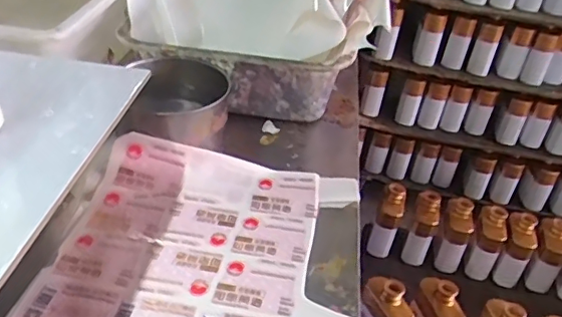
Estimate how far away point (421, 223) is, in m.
1.280
